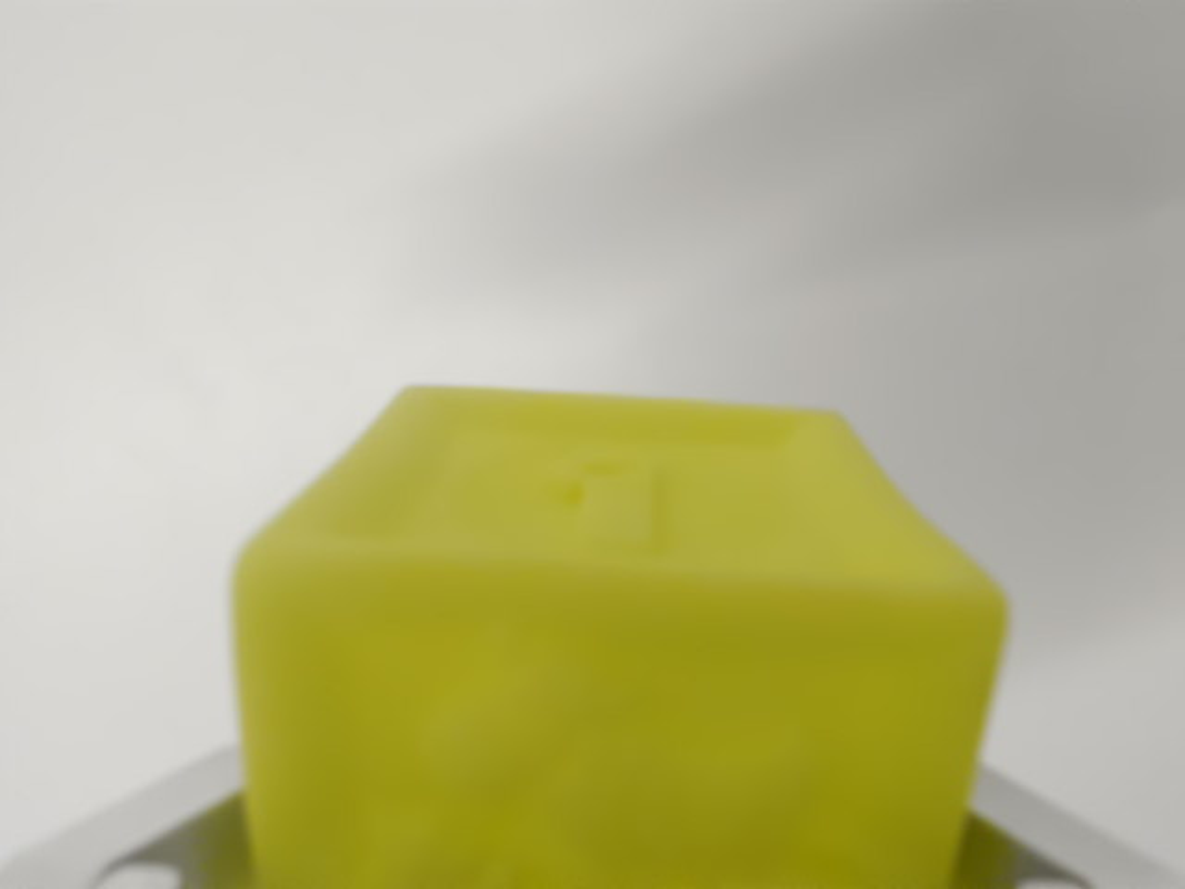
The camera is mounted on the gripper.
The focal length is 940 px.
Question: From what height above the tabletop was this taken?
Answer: approx. 0.301 m

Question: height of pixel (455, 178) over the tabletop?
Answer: approx. 0.000 m

